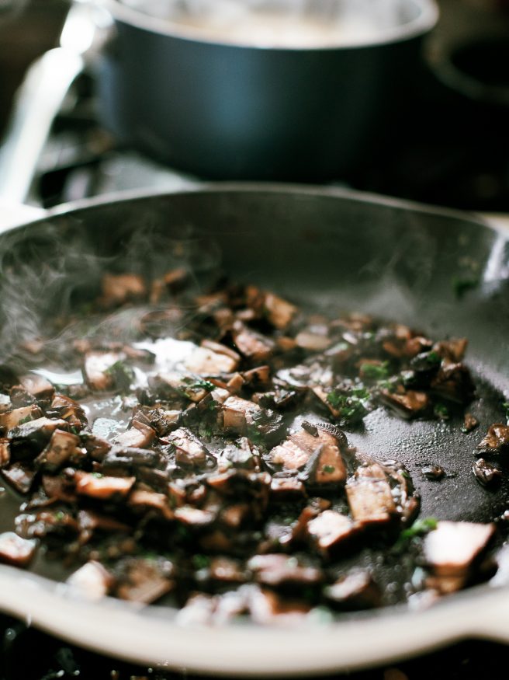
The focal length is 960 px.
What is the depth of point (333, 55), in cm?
46.9
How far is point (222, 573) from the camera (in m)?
0.336
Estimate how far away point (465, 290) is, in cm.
47.8
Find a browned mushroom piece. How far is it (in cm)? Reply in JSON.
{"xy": [283, 570], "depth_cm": 32.9}
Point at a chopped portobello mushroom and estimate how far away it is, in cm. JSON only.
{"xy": [455, 551], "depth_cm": 34.6}
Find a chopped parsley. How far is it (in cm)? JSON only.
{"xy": [417, 530], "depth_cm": 36.1}
